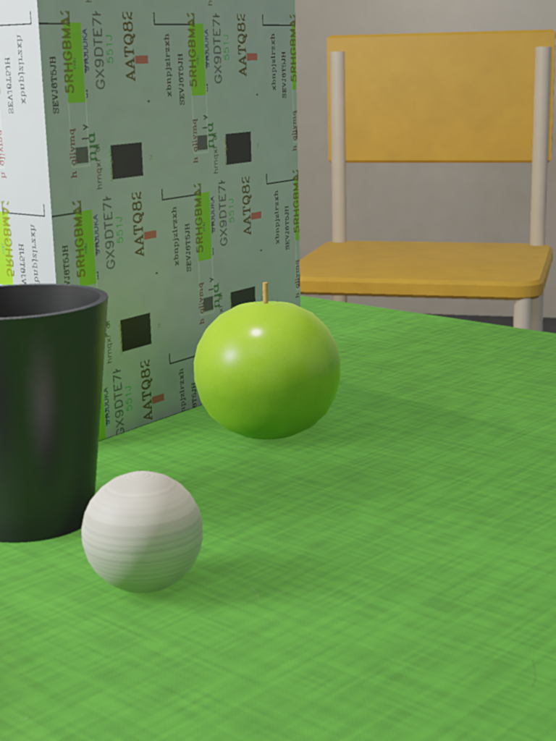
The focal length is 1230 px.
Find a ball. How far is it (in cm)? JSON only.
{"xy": [142, 532], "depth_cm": 41.7}
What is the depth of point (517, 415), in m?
0.641
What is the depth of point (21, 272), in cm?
58.9
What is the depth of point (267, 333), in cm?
57.9
